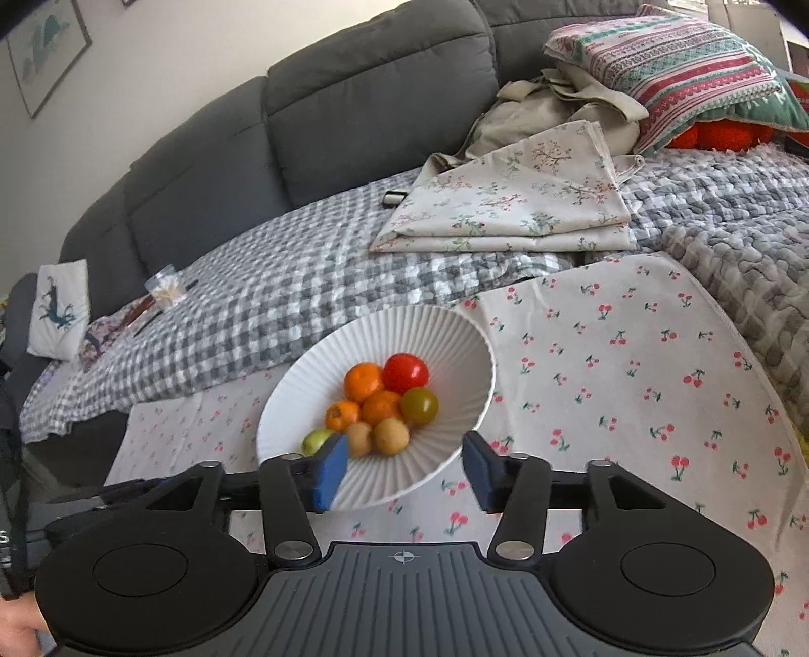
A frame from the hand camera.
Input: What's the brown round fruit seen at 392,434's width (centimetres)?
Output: 2.9 cm
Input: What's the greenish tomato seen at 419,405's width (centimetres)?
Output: 3.0 cm
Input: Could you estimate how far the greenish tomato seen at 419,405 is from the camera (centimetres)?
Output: 28.3 cm
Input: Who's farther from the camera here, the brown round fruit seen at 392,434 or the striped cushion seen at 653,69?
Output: the striped cushion
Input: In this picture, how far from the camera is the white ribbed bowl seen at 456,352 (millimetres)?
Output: 321 mm
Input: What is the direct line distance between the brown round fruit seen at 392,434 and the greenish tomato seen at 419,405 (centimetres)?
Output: 3.1 cm
